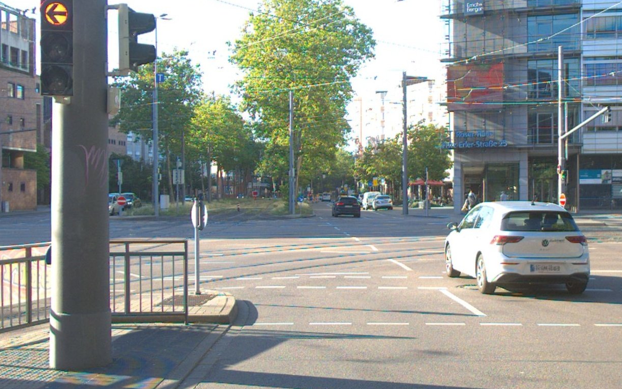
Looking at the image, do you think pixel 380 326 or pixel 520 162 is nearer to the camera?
pixel 380 326

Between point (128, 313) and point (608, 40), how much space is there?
55.5 metres

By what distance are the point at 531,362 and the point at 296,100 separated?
217 ft

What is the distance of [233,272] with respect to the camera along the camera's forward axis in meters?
17.5

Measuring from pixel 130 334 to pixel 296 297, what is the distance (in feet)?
12.5

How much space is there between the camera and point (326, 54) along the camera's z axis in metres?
69.4

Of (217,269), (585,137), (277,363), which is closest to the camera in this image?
(277,363)

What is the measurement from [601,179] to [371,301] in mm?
53190

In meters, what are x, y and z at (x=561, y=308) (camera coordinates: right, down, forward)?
(3.51, 1.52, 11.31)

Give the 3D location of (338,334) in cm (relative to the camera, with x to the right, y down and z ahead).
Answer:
(32, 150, 932)

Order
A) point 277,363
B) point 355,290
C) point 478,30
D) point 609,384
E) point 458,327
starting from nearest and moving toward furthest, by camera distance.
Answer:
point 609,384, point 277,363, point 458,327, point 355,290, point 478,30

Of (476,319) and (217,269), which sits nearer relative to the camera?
(476,319)

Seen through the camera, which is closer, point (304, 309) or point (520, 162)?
point (304, 309)

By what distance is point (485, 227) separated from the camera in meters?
13.8

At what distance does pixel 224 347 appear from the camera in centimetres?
861

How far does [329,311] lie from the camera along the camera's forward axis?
11223mm

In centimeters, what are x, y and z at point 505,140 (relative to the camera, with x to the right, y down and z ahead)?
(1464, -384, 6108)

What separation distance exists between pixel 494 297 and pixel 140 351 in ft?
20.4

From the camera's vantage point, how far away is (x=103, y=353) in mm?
7570

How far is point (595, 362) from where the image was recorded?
302 inches

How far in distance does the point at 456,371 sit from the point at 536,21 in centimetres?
5857

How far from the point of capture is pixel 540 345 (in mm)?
8435

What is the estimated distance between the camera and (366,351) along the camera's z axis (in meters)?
8.24
